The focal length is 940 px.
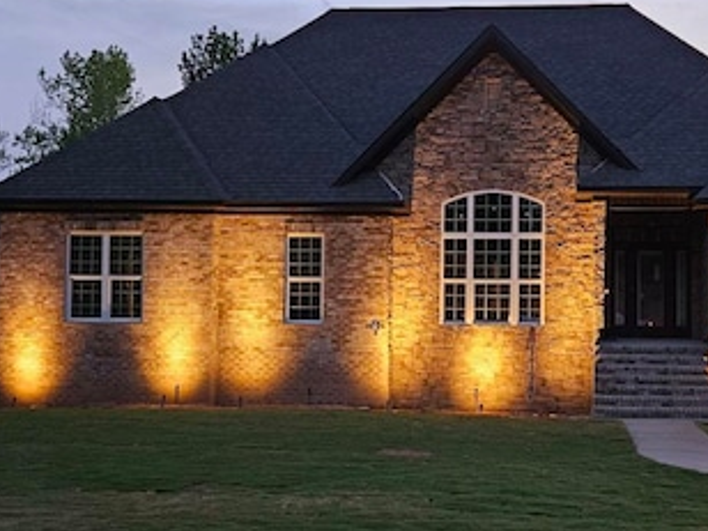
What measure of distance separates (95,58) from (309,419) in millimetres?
32947

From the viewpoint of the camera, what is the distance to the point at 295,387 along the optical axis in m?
21.3

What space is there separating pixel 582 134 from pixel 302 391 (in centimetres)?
839

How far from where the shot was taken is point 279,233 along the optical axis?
21.4 metres

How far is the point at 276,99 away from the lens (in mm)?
24524

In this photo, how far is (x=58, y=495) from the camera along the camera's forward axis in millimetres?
10486

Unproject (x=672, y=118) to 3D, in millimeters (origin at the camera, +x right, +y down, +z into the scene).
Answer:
(7475, -3474, 21451)

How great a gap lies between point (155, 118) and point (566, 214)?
10420 millimetres

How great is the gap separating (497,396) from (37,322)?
10377mm

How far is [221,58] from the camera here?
41.1 m

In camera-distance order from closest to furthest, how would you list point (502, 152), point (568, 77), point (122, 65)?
point (502, 152), point (568, 77), point (122, 65)

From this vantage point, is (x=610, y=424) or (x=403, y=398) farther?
(x=403, y=398)

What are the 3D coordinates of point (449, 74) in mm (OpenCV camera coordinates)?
(2058, -4077, 20085)

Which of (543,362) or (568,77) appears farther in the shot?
(568,77)

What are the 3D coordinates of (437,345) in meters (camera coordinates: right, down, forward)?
(1.84, 1.74, 20.38)

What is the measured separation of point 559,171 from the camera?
19761 mm

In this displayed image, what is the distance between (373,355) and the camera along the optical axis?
2088 cm

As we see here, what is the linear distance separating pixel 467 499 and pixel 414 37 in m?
18.4

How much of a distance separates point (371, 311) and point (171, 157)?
590 centimetres

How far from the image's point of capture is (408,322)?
20616mm

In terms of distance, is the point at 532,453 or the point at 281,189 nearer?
the point at 532,453

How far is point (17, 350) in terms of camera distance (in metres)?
22.2

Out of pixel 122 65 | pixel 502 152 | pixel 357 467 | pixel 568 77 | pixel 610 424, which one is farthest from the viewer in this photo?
pixel 122 65
